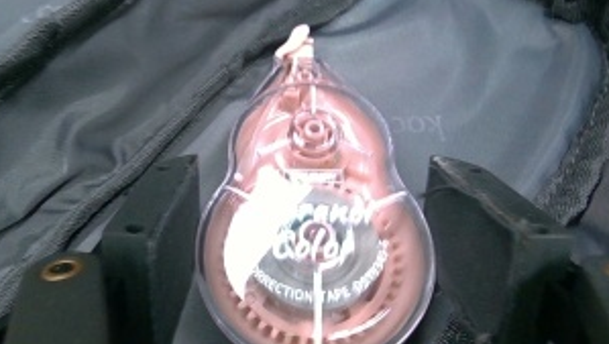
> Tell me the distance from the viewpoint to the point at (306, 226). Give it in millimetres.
about 79 mm
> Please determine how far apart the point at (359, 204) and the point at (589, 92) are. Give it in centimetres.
about 9.3 cm
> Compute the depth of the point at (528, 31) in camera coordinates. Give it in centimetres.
about 14.7 cm
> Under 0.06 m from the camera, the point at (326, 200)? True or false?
false
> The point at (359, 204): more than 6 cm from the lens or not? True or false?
true
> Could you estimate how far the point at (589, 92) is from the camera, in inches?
about 5.2 in
